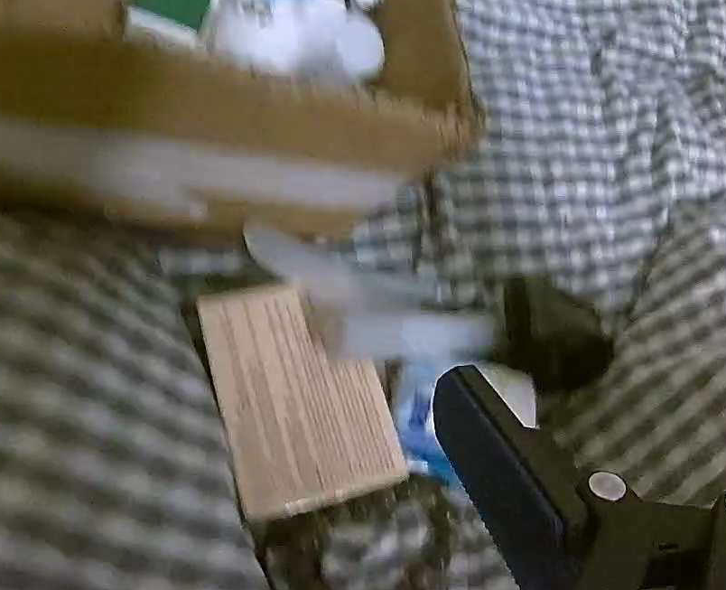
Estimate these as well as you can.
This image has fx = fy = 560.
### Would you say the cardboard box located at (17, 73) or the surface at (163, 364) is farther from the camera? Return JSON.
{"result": "surface at (163, 364)"}

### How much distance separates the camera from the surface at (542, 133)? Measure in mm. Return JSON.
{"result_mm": 361}

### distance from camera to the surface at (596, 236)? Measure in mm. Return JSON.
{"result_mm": 335}

